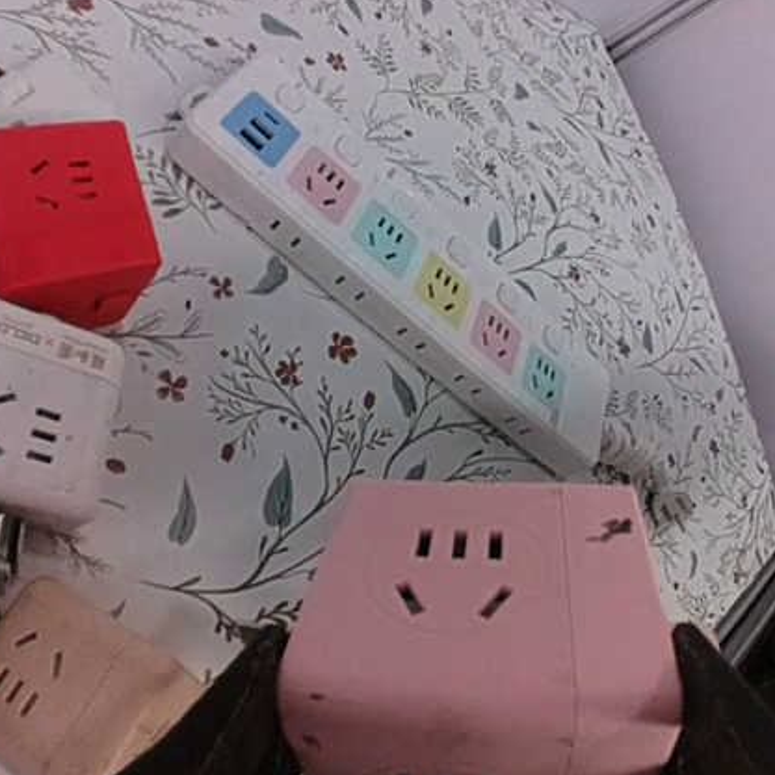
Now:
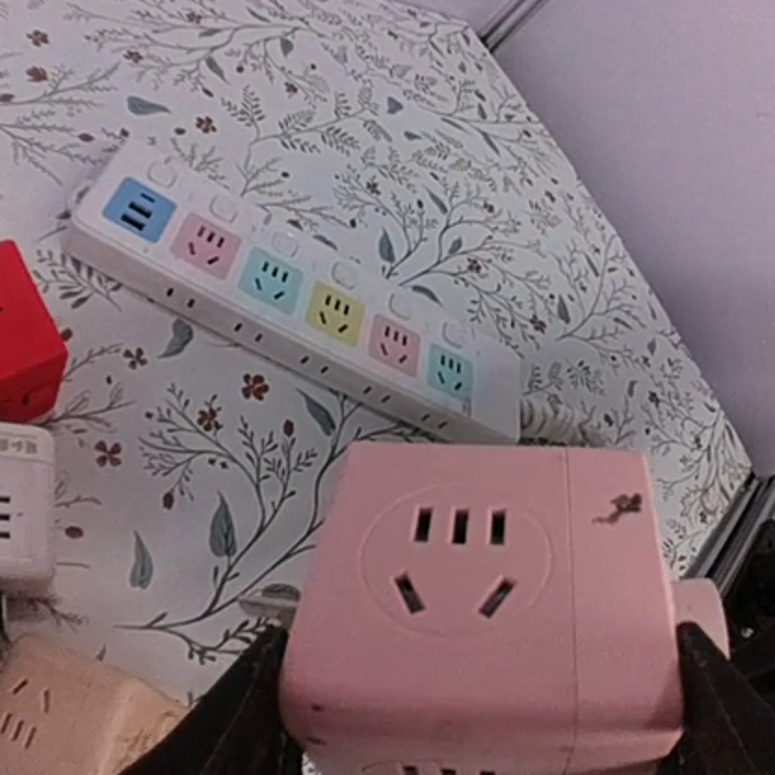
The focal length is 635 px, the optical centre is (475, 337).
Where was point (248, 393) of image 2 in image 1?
[334, 353]
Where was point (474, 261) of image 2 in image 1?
[575, 268]
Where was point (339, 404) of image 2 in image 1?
[424, 386]
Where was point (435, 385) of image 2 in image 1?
[528, 388]
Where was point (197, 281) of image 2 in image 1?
[309, 220]
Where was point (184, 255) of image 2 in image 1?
[300, 189]
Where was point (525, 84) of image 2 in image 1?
[641, 103]
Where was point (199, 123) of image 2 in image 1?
[330, 58]
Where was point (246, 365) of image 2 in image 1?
[337, 322]
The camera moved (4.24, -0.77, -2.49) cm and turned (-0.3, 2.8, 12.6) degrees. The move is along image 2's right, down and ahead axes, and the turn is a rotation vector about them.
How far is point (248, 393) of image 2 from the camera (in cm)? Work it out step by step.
Same point in image 1: (334, 353)
Lens distortion: too large to triangulate
Depth by eye ≈ 32.8 cm
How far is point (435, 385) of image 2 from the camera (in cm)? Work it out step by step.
Same point in image 1: (528, 388)
Lens distortion: small
Without the rotation = (528, 388) rotated by (0.3, -2.8, -12.6) degrees = (507, 375)
Parallax in x = 507 - 435 = 72 px
Pixels from centre = 507 - 475 = 32 px
Depth = (focal length * move right - pixels from centre * move ahead) / parallax = (635 * 4.24 - 32 * (-2.49)) / 72 = (2692.4 - (-79.68)) / 72 = 2772.08 / 72 = 38.5 cm
